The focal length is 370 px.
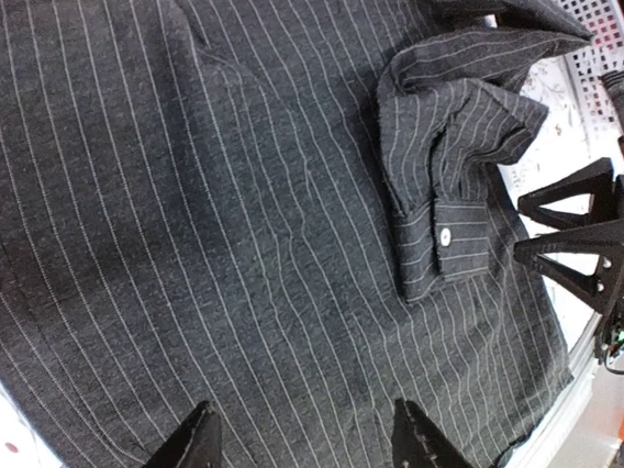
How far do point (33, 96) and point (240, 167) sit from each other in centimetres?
9.5

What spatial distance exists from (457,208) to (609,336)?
0.425 meters

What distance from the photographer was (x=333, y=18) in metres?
0.201

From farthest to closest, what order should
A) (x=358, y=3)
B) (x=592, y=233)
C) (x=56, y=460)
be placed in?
1. (x=358, y=3)
2. (x=592, y=233)
3. (x=56, y=460)

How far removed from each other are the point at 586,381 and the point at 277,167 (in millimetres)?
530

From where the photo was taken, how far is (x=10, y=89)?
110 millimetres

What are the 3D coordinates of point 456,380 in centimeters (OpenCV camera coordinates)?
(10.9, 11.1, 25.4)

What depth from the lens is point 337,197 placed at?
0.204 metres

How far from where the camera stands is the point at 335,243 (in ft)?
0.659

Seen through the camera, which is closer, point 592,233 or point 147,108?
point 147,108

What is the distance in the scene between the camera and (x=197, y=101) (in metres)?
0.138

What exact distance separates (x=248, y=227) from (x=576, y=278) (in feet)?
0.668

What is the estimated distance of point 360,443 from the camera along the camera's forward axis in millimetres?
207

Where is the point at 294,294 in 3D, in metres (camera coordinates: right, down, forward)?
(-0.008, 0.030, 0.185)

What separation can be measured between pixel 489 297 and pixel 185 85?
0.833 ft

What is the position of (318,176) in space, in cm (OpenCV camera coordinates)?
(0.3, -3.1, 19.9)

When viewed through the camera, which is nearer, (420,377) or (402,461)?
(402,461)

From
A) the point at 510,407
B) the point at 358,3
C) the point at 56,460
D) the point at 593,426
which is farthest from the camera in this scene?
the point at 593,426

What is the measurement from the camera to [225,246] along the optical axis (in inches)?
6.14

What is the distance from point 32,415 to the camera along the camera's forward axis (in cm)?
11.9

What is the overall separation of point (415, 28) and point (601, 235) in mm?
187

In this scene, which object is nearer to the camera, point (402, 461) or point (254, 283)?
point (402, 461)

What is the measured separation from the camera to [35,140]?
0.120m
